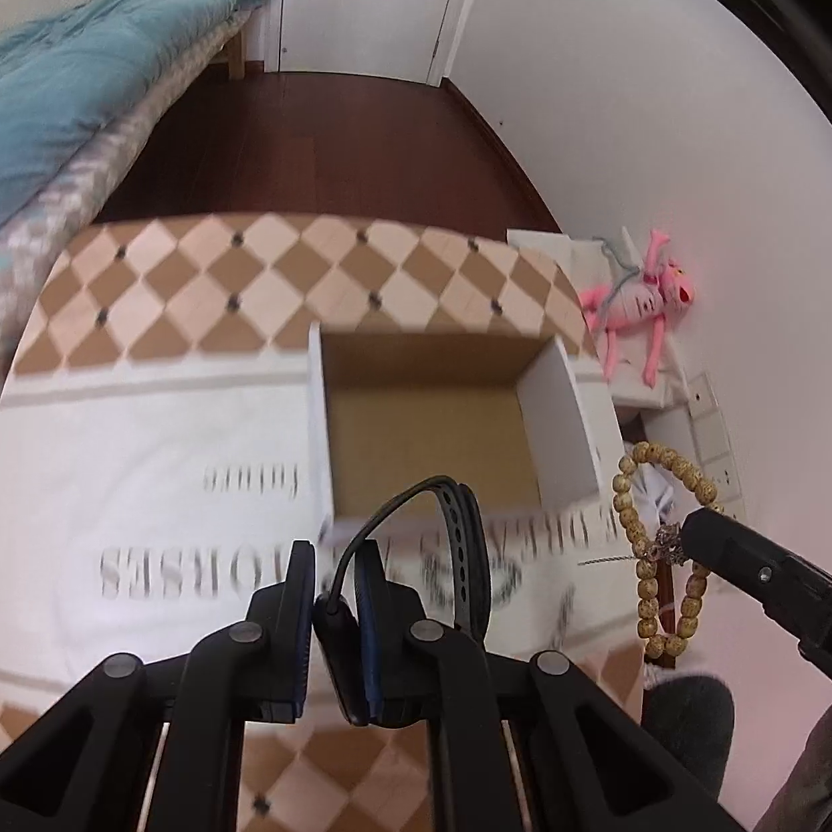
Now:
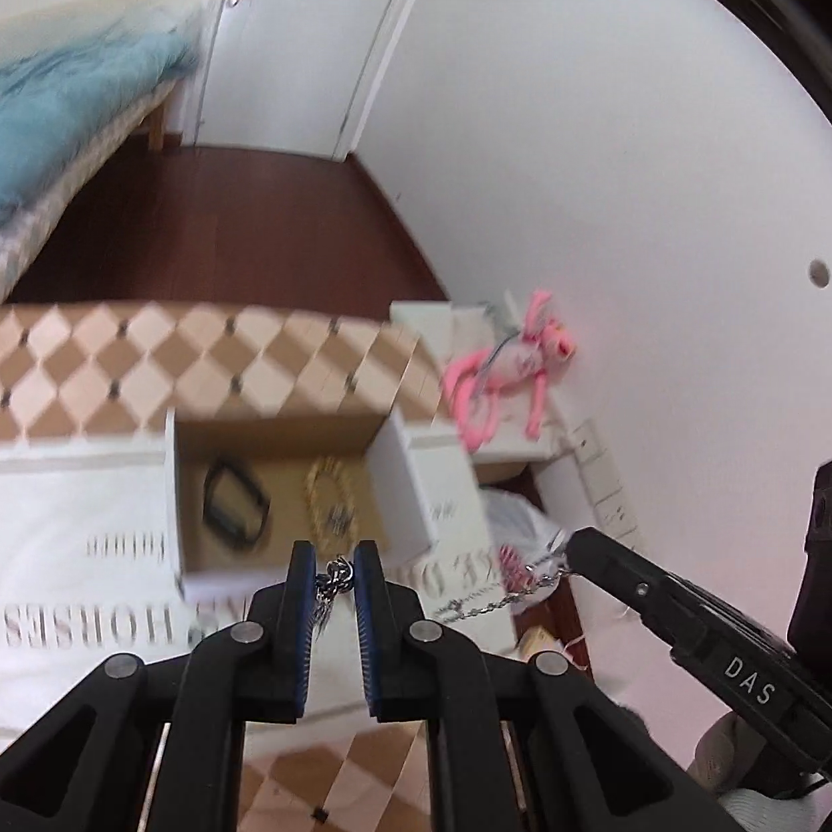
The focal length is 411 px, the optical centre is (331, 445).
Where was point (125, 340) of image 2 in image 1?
[242, 250]
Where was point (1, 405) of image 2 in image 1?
[96, 325]
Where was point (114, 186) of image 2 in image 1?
[197, 114]
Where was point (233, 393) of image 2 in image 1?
[372, 309]
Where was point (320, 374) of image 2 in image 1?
[464, 294]
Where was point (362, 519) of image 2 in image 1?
[514, 457]
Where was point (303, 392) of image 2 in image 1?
[448, 312]
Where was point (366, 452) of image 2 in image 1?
[517, 383]
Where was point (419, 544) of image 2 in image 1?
[579, 487]
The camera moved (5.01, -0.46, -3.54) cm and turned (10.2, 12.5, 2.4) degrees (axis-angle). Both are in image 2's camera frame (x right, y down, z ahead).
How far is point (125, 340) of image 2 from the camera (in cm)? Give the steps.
Same point in image 1: (242, 250)
Lens distortion: too large to triangulate
Depth by eye ≈ 38.6 cm
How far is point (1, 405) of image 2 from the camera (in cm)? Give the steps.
Same point in image 1: (96, 325)
Lens distortion: too large to triangulate
Depth by eye ≈ 30.5 cm
